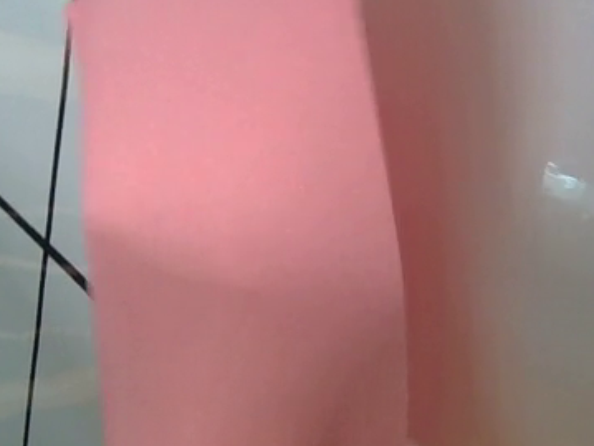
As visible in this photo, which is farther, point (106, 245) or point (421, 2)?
point (106, 245)

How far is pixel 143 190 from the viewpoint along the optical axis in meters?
0.14

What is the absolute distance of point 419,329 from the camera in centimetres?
10.3

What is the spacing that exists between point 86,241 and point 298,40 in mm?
107

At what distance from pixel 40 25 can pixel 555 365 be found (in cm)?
18.6

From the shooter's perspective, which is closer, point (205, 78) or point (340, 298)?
point (340, 298)

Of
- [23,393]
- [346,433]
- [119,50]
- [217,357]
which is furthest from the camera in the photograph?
[23,393]

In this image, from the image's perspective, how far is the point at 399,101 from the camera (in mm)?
107

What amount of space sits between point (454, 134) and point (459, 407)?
0.137 feet

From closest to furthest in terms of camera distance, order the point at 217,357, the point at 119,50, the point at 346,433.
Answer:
the point at 346,433 < the point at 217,357 < the point at 119,50

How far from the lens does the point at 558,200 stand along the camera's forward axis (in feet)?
0.28

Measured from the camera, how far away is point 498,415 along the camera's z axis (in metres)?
0.09

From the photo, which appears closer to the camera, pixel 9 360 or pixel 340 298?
pixel 340 298

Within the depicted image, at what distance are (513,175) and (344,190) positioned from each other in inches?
1.02

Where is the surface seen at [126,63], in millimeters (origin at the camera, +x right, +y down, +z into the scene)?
(-36, -33, 144)

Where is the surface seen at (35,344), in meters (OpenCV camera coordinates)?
(-0.088, 0.041, 0.222)

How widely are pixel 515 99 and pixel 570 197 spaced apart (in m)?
0.02

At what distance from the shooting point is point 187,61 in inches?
5.07

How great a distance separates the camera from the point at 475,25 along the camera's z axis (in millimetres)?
96

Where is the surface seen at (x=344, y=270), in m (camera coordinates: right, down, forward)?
(0.008, 0.007, 0.102)

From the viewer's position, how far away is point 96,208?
153 mm

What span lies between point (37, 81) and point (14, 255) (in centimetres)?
6.1

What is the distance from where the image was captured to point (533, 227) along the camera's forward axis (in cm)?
8.9
